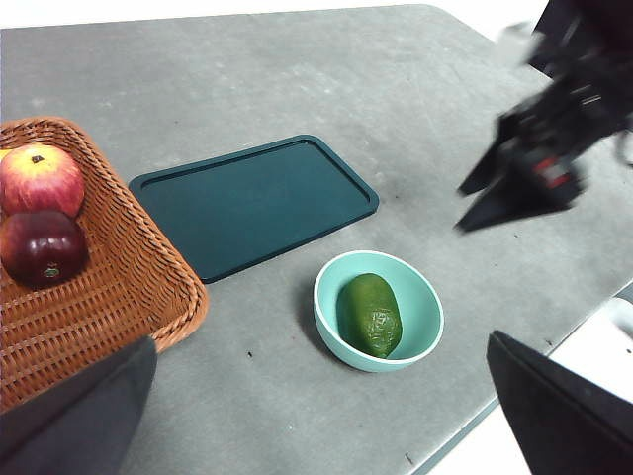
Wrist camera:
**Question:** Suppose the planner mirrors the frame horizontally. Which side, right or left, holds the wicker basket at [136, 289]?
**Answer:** right

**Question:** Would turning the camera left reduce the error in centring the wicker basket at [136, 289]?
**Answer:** yes

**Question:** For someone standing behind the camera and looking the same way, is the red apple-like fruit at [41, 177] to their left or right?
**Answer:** left

